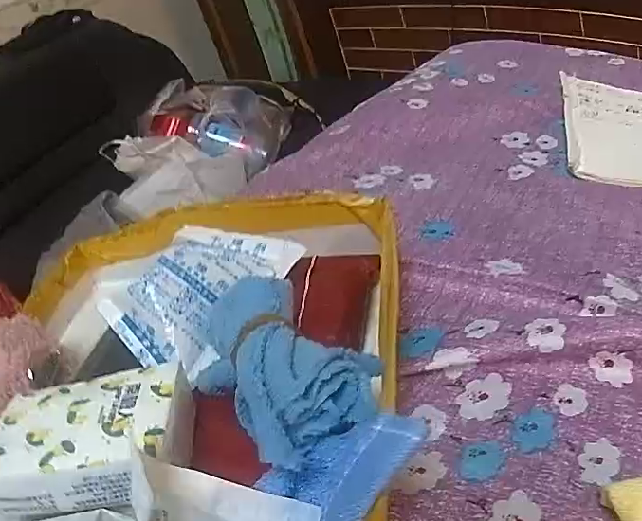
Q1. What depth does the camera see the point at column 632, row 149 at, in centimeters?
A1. 39.2cm

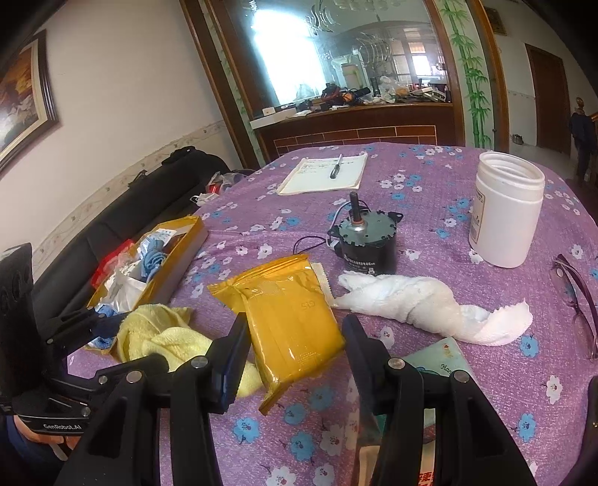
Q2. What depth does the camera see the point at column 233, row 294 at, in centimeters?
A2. 12.3cm

